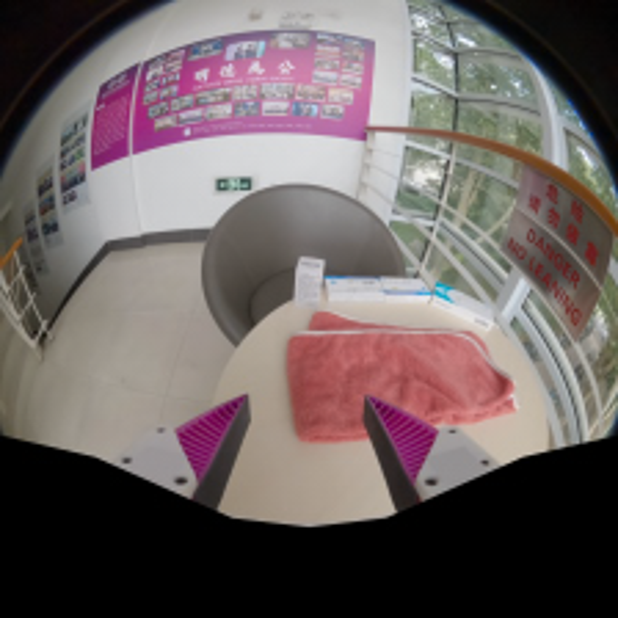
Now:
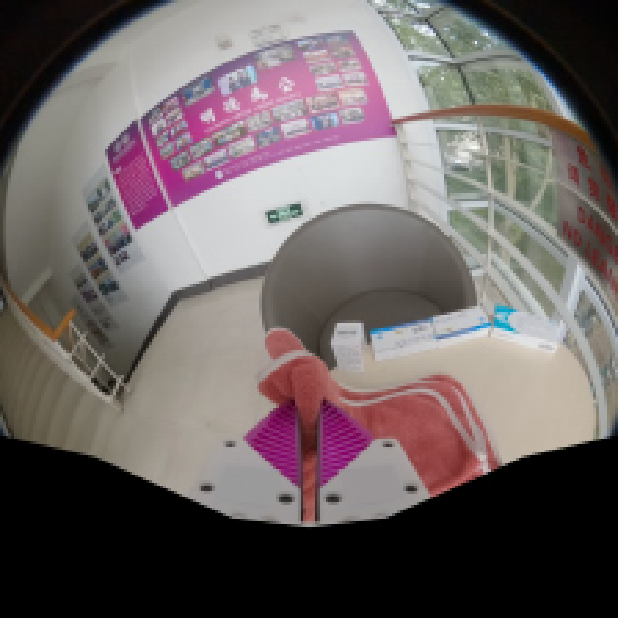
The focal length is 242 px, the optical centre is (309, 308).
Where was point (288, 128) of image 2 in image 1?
[268, 106]
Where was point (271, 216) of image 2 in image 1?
[221, 184]
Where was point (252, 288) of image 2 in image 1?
[182, 251]
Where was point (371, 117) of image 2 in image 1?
[348, 118]
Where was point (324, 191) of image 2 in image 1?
[278, 172]
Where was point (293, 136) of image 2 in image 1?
[270, 115]
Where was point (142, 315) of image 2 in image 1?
[72, 262]
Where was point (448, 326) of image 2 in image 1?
[394, 286]
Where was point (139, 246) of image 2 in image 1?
[88, 188]
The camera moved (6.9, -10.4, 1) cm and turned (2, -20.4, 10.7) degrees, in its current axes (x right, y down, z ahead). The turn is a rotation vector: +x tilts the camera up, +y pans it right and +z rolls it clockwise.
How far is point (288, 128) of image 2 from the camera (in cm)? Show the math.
Match in image 1: (268, 106)
Lens distortion: too large to triangulate
Depth by eye ≈ 154.9 cm
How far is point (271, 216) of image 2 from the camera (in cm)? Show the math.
Match in image 1: (221, 184)
Lens distortion: too large to triangulate
Depth by eye ≈ 210.1 cm
